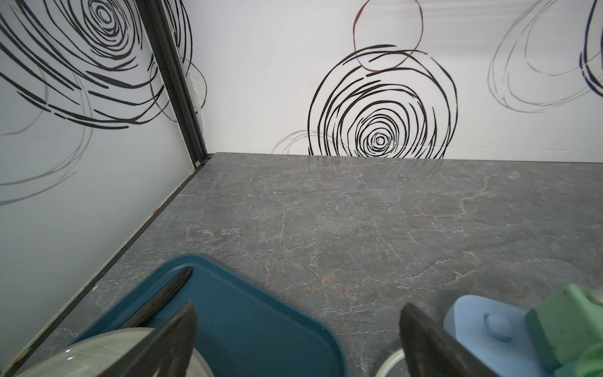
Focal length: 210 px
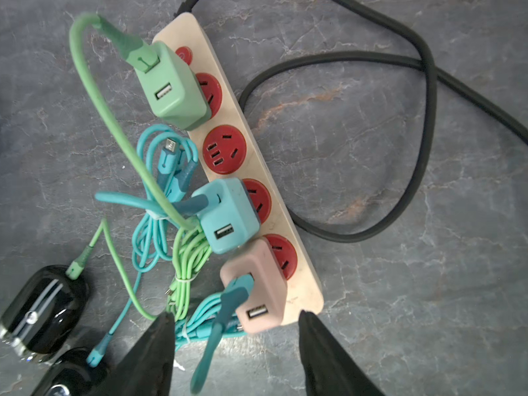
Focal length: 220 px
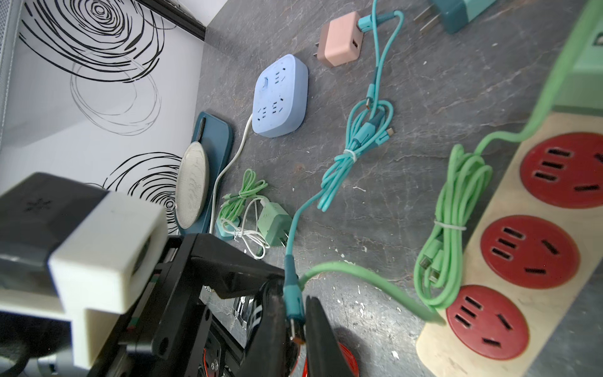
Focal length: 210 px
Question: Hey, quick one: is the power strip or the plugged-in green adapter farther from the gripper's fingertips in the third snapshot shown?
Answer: the plugged-in green adapter

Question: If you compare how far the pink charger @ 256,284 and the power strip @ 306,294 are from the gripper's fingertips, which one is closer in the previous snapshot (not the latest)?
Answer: the pink charger

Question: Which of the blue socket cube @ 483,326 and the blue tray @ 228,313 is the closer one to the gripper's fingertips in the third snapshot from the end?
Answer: the blue tray

